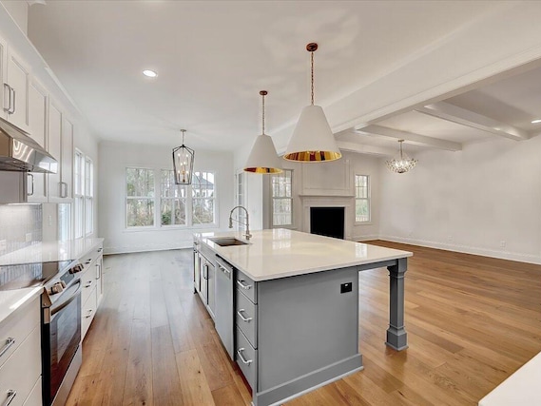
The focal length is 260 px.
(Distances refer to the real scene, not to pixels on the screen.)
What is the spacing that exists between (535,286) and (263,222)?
478 cm

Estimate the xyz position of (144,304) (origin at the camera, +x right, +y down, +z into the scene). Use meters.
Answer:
(-1.62, 1.30, 3.33)

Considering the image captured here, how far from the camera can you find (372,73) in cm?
295

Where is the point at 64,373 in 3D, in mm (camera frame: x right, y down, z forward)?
(-1334, 1101, 1685)

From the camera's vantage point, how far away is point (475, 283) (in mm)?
4059

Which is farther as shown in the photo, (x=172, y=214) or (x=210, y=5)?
(x=172, y=214)

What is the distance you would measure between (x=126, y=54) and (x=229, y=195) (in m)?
5.23

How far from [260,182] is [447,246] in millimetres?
5181

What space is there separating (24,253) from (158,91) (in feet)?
7.73

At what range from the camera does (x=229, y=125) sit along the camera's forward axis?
195 inches

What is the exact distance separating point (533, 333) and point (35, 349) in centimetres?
406

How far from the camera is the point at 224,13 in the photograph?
6.67 ft

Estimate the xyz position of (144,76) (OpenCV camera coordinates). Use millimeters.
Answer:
(-1484, -1486, 3054)

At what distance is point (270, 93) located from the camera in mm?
3510

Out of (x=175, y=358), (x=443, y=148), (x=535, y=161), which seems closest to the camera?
(x=175, y=358)

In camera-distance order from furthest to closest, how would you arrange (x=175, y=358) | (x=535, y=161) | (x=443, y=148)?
(x=443, y=148) → (x=535, y=161) → (x=175, y=358)

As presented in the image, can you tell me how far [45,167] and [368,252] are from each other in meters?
2.56

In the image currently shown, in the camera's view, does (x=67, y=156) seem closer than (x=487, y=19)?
No

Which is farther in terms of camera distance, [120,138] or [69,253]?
[120,138]

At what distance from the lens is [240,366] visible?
1985 millimetres

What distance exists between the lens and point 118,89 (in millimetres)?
3414

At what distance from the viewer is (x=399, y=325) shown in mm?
2288

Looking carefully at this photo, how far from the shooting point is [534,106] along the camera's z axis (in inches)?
154
